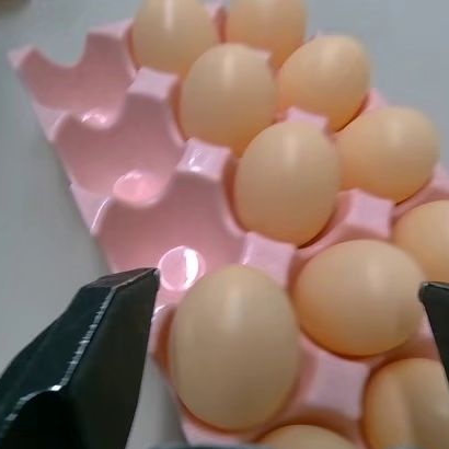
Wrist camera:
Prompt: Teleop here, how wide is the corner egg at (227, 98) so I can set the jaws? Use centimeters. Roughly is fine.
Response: 4 centimetres

